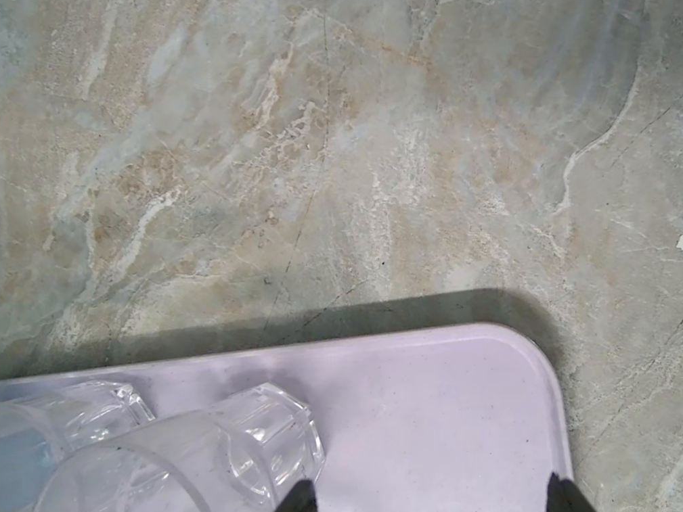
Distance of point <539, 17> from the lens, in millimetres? 196 millimetres
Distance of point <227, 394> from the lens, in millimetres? 267 millimetres
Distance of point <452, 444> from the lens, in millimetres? 218 millimetres
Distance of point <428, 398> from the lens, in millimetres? 222 millimetres
